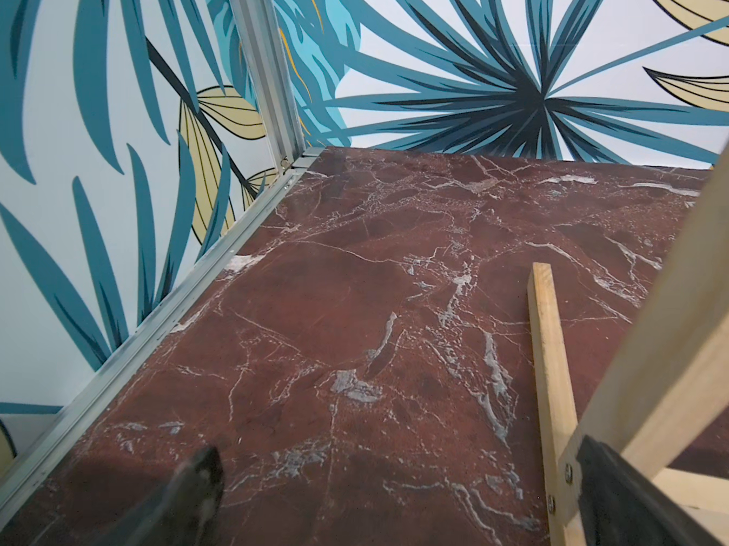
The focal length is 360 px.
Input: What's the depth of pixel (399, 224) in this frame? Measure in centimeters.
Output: 32.8
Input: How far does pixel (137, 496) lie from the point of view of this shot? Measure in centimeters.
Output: 19.9
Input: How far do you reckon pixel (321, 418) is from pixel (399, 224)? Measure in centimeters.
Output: 17.5
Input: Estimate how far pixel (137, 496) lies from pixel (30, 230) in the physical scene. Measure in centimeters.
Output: 17.9
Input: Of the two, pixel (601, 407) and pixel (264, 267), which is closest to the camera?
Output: pixel (601, 407)
